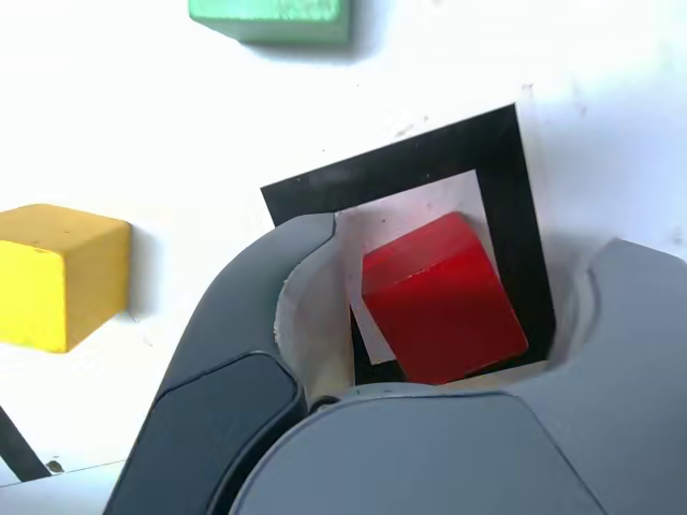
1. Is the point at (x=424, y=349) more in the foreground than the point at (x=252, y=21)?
Nope.
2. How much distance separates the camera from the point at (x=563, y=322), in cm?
17.3
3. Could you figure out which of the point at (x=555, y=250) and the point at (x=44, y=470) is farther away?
point at (x=44, y=470)
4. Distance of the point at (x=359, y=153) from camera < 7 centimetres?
Nope.
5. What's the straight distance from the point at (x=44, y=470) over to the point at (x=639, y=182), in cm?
31.4
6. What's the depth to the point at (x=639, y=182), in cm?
15.2
